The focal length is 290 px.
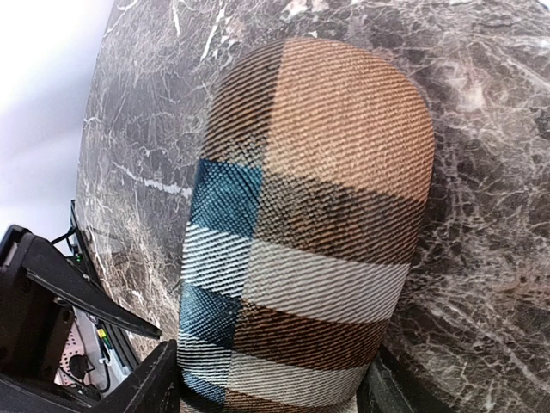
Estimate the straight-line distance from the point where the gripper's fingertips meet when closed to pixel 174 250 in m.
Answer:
0.127

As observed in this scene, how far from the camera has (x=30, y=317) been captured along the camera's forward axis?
119mm

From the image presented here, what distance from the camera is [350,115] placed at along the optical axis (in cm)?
6.2

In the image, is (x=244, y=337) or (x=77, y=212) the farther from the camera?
(x=77, y=212)

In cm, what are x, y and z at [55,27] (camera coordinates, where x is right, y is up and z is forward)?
(-39.6, 33.4, 38.1)

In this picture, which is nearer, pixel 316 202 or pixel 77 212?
pixel 316 202

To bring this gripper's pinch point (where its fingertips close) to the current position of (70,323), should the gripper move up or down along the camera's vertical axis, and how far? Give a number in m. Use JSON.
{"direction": "down", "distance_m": 0.025}

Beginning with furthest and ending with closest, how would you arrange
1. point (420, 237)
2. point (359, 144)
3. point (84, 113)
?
point (84, 113) → point (420, 237) → point (359, 144)

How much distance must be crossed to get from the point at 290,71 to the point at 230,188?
0.030 meters

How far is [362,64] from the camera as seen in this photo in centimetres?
6.2

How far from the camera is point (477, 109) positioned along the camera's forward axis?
0.235 feet

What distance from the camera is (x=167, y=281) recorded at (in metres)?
0.211

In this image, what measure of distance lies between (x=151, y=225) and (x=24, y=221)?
20.25 inches

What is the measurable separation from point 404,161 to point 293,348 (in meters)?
0.054

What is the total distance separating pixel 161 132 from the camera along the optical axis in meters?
0.216

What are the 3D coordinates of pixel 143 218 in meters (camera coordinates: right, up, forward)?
(-0.107, -0.010, 0.240)

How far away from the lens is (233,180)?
6.7cm

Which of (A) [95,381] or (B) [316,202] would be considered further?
(A) [95,381]

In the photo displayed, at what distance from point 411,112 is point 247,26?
12.2 cm

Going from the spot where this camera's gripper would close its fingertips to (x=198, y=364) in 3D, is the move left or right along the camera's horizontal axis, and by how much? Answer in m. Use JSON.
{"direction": "left", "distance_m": 0.021}

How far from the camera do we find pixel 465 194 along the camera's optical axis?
7.6cm

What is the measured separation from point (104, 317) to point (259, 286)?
0.327ft

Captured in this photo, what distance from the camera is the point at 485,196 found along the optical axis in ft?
0.235

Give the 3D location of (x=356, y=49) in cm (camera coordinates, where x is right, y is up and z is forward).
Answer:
(2.2, 3.9, 6.4)

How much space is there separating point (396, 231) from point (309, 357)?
0.039 meters

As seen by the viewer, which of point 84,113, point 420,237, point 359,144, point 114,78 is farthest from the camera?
point 84,113

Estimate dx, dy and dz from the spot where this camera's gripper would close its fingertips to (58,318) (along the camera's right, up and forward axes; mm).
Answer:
(-129, -17, 47)
